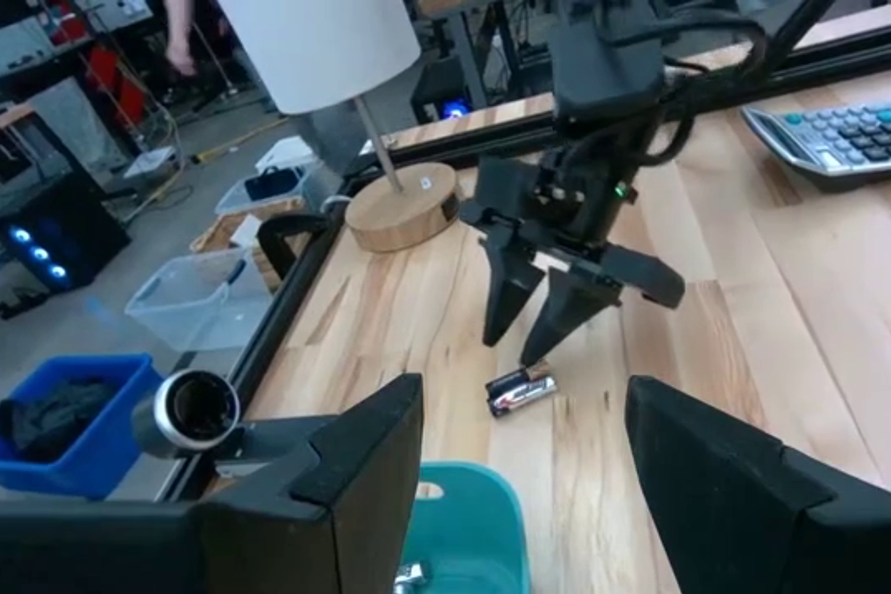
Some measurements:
Prompt: How far away along the pointing direction is the battery seen at (523, 395) from the gripper fingertips in centimetres? Leave out the unit.
Response: 23.7

Prompt: What 3D move, in the hand's own frame, puts the fingertips on the teal tray seen at (467, 523) in centimetres?
Response: left by 1.6, then down by 15.1, then forward by 13.1

